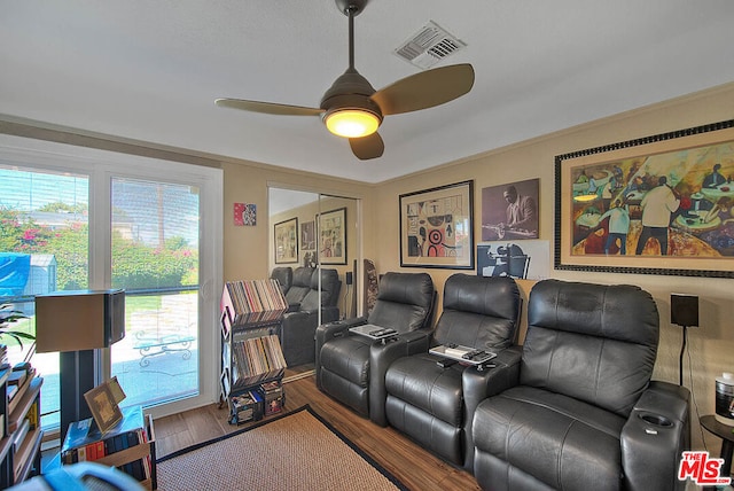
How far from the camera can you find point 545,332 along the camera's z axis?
221cm

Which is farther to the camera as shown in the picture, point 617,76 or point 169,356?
point 169,356

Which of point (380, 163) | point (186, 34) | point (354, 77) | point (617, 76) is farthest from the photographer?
point (380, 163)

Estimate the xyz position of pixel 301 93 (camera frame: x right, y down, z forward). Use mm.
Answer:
(-478, -1100, 2309)

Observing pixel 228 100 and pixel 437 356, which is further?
pixel 437 356

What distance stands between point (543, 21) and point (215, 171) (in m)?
2.72

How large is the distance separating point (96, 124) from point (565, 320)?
3.65m

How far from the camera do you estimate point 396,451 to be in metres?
2.23

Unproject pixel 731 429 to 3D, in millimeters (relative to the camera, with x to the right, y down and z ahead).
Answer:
(1843, 932, 1613)

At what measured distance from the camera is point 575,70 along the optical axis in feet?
6.80

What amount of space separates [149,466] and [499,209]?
10.3ft

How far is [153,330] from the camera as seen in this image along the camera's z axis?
2.73m

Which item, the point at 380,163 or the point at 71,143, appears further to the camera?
the point at 380,163

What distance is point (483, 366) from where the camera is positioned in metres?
2.05

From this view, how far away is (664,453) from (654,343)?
74 cm

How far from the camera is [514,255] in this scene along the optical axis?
109 inches

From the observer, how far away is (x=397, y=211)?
394 cm

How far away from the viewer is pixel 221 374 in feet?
9.61

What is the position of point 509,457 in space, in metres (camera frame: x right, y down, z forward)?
(0.74, 1.10, 1.65)

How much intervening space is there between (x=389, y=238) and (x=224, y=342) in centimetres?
220

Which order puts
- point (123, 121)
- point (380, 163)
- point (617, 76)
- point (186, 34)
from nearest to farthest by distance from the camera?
1. point (186, 34)
2. point (617, 76)
3. point (123, 121)
4. point (380, 163)

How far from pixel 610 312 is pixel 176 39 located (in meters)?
2.97

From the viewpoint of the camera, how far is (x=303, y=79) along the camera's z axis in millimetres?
2146
